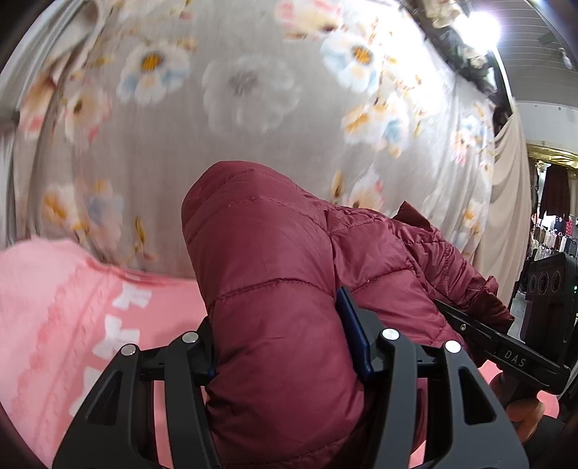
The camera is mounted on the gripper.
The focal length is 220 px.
Distance of the surface at (363, 205) from the lens?
[a] 37.6 centimetres [b] 63.9 centimetres [c] 22.1 centimetres [d] 13.0 centimetres
b
Does the surface at (247, 302) lie farther from the camera than the surface at (396, 162)?
[a] No [b] Yes
a
Compare the surface at (151, 209) with the surface at (472, 164): which one is closer to the camera?
[a] the surface at (472, 164) [b] the surface at (151, 209)
b
Which is closer to the camera if you compare the surface at (359, 87) and the surface at (271, 307)?
[a] the surface at (271, 307) [b] the surface at (359, 87)
a
